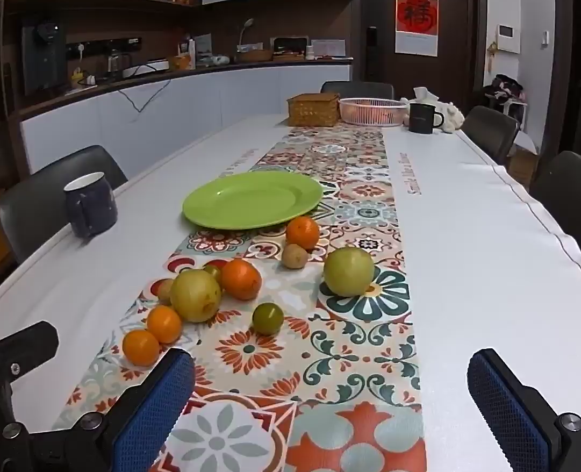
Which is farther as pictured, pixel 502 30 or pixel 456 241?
pixel 502 30

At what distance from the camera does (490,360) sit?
8.6cm

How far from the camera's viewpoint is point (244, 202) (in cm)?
53.1

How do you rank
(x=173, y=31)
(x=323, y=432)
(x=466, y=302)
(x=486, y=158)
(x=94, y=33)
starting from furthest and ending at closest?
1. (x=173, y=31)
2. (x=94, y=33)
3. (x=486, y=158)
4. (x=466, y=302)
5. (x=323, y=432)

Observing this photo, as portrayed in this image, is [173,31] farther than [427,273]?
Yes

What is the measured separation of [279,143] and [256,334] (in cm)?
69.7

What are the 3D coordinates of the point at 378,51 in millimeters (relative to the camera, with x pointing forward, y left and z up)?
(2200, -627, 1429)

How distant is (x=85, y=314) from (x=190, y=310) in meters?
0.152

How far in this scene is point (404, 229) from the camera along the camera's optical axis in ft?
1.435

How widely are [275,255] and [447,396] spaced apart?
0.252m

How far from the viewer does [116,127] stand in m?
1.240

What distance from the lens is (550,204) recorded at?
0.486 meters

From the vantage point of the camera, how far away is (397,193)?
0.549 metres

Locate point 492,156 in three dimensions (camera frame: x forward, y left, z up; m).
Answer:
(0.793, -0.562, 0.235)

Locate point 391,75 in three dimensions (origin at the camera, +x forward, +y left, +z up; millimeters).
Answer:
(2269, -745, 1255)

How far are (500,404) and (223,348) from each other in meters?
0.240

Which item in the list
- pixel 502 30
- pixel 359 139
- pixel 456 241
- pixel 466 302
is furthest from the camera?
pixel 502 30

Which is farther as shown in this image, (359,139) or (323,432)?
(359,139)

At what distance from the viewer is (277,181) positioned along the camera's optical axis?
583 millimetres

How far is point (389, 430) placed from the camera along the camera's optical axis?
0.192 meters

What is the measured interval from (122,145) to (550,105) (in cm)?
230.8

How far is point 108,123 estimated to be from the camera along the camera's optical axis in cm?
118.5

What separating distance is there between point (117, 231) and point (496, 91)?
7.720 feet
